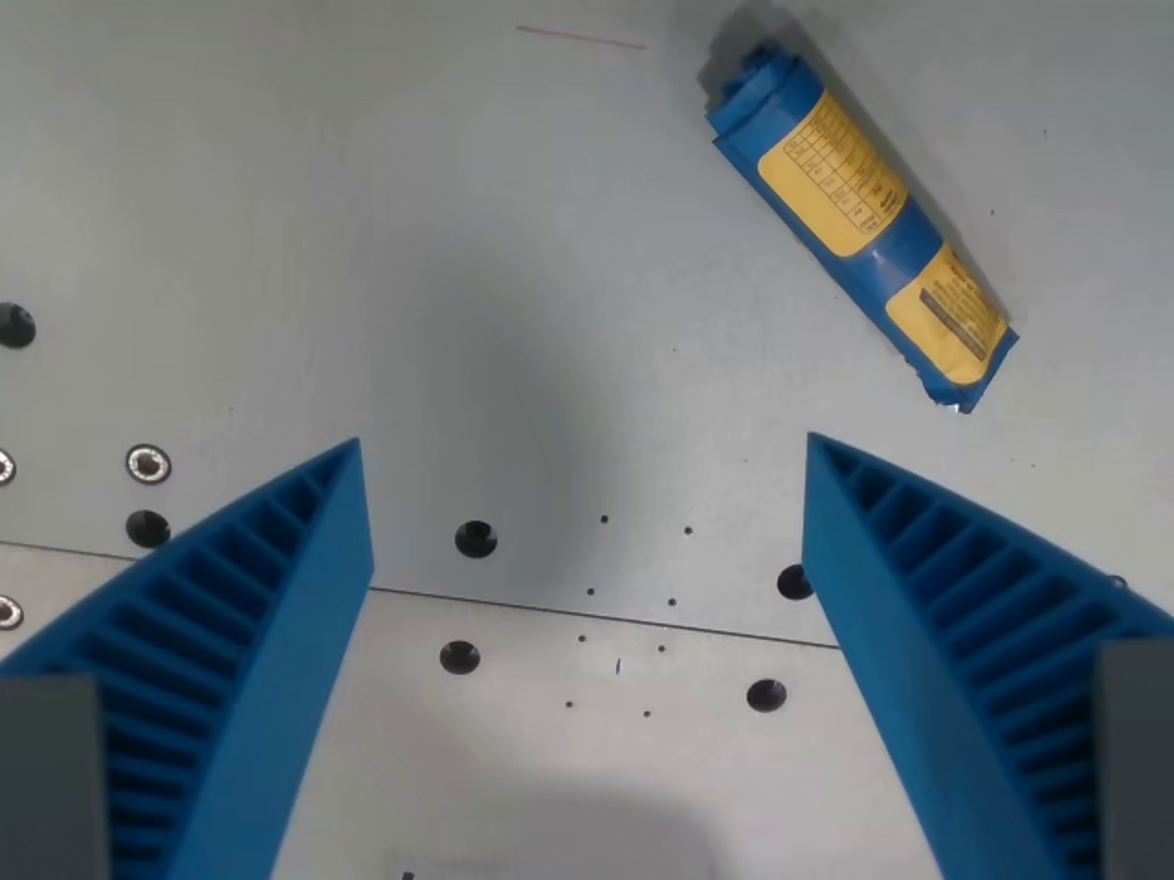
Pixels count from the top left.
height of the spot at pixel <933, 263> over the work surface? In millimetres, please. around 27 mm
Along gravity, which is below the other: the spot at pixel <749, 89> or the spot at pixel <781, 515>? the spot at pixel <781, 515>
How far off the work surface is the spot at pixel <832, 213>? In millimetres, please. around 28 mm
